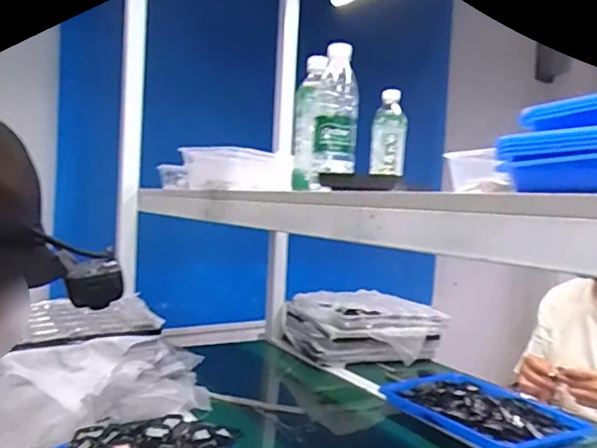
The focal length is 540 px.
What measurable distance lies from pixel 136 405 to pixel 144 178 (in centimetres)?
52.5

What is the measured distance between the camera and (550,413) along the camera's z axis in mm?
981

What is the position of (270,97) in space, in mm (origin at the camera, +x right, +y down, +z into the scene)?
(-85, -379, 1607)

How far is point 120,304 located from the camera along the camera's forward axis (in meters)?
1.076

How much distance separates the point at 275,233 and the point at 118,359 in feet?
2.086

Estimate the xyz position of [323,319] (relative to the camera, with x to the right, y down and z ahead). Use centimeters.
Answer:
(6.0, 23.1, 129.7)

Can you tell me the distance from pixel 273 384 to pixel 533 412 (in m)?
0.728

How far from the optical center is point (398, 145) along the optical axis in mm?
1002

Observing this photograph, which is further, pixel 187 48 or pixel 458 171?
pixel 187 48

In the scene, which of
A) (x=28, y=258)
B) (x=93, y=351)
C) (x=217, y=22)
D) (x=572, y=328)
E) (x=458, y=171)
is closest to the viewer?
(x=28, y=258)

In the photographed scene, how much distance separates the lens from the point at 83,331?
0.926 m

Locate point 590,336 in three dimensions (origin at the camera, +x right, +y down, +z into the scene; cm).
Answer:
(62.3, 23.9, 114.7)

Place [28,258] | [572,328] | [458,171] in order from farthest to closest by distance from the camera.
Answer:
[572,328]
[458,171]
[28,258]

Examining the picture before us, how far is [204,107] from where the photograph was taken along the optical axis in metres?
1.376

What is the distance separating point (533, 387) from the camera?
1.066 m

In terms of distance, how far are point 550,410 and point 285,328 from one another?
2.154ft

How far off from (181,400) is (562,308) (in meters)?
0.853

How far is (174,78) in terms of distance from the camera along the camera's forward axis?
4.051 feet

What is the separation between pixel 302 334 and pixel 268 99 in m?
0.695

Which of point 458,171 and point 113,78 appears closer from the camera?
point 458,171

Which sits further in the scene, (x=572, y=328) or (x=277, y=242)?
(x=277, y=242)

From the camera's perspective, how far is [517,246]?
1.394 ft

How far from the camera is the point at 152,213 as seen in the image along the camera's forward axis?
4.253ft
